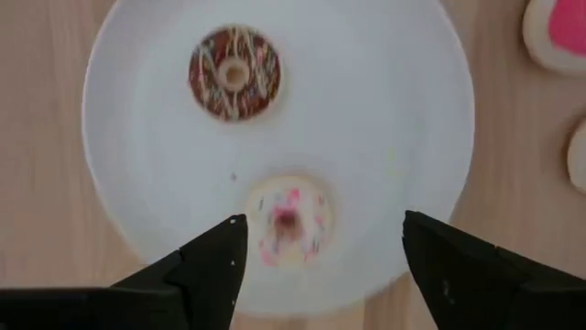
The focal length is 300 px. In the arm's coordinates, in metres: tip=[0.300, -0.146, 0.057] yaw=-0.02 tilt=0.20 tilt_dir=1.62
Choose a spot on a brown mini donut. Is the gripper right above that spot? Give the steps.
Brown mini donut: pixel (236, 74)
Going straight down, the gripper lands at: (315, 188)
Gap right in the picture: about -0.039 m
Gap up in the picture: about 0.058 m
Picture right, in the arm's axes = (cos(yaw), sin(yaw)) = (cos(-0.02), sin(-0.02)) = (1.000, -0.020)
Picture up, in the arm's axes = (-sin(yaw), cos(yaw)) = (0.020, 1.000)
Move = gap right * picture right + gap up * picture up = -0.039 * (1.000, -0.020) + 0.058 * (0.020, 1.000) = (-0.038, 0.059) m
Goal = tip + move = (0.300, -0.146) + (-0.038, 0.059) = (0.262, -0.087) m
Length of the move = sqrt((-0.038)^2 + 0.059^2) = 0.070 m
Lined up (within 0.02 m)? 0.070 >= 0.02, so no
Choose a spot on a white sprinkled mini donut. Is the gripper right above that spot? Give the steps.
White sprinkled mini donut: pixel (286, 220)
Going straight down, the gripper lands at: (315, 188)
Gap right in the picture: about -0.016 m
Gap up in the picture: about -0.017 m
Picture right, in the arm's axes = (cos(yaw), sin(yaw)) = (cos(-0.02), sin(-0.02)) = (1.000, -0.020)
Picture up, in the arm's axes = (-sin(yaw), cos(yaw)) = (0.020, 1.000)
Move = gap right * picture right + gap up * picture up = -0.016 * (1.000, -0.020) + (-0.017) * (0.020, 1.000) = (-0.016, -0.017) m
Goal = tip + move = (0.300, -0.146) + (-0.016, -0.017) = (0.284, -0.163) m
Length of the move = sqrt((-0.016)^2 + (-0.017)^2) = 0.023 m
Lined up (within 0.02 m)? 0.023 >= 0.02, so no
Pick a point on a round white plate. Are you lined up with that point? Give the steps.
Round white plate: pixel (413, 101)
Going straight down, the gripper lands at: (315, 188)
Gap right in the picture: about 0.052 m
Gap up in the picture: about 0.046 m
Picture right, in the arm's axes = (cos(yaw), sin(yaw)) = (cos(-0.02), sin(-0.02)) = (1.000, -0.020)
Picture up, in the arm's axes = (-sin(yaw), cos(yaw)) = (0.020, 1.000)
Move = gap right * picture right + gap up * picture up = 0.052 * (1.000, -0.020) + 0.046 * (0.020, 1.000) = (0.053, 0.045) m
Goal = tip + move = (0.300, -0.146) + (0.053, 0.045) = (0.353, -0.101) m
Length of the move = sqrt(0.053^2 + 0.045^2) = 0.070 m
Lined up (within 0.02 m)? 0.070 >= 0.02, so no
